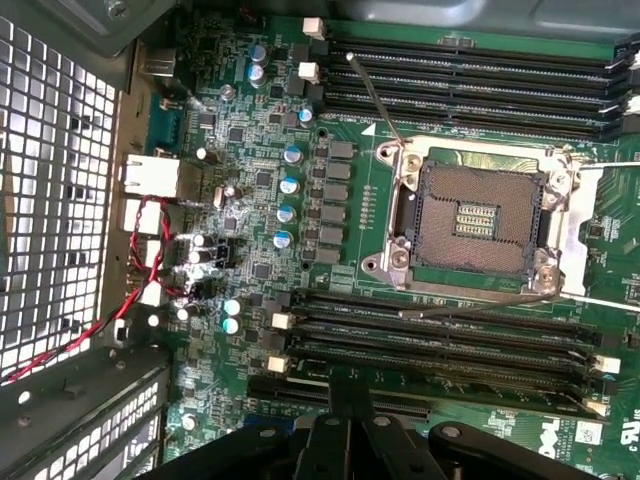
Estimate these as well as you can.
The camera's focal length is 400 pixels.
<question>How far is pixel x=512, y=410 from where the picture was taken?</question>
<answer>~16.3 cm.</answer>
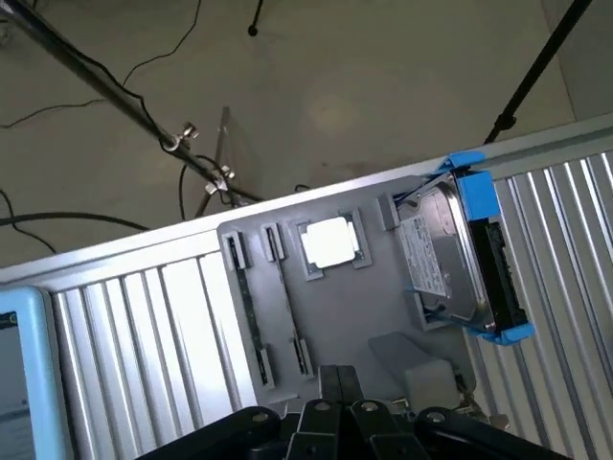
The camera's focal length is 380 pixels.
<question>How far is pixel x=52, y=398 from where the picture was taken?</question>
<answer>~32.6 cm.</answer>
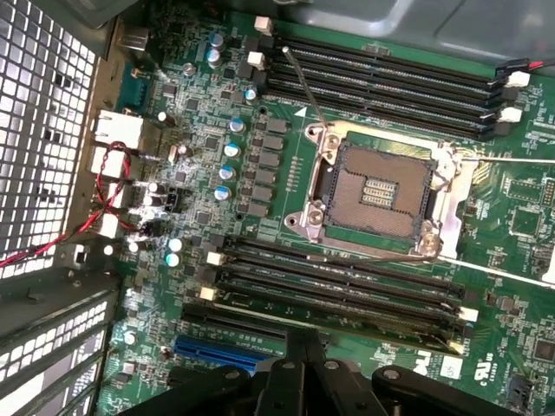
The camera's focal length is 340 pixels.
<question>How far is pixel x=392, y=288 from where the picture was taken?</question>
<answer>~20.6 cm.</answer>
